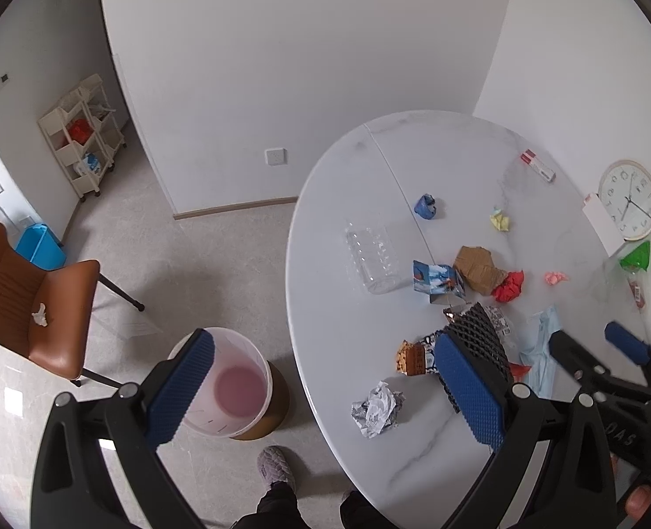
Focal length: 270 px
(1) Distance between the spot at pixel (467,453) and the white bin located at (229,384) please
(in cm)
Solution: 66
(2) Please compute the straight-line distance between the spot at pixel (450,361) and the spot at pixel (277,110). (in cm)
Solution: 118
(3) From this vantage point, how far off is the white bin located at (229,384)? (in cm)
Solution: 71
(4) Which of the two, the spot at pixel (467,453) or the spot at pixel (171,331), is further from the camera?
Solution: spot at pixel (171,331)
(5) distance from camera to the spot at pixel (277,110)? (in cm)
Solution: 102
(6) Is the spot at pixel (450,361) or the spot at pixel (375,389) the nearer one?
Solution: spot at pixel (450,361)
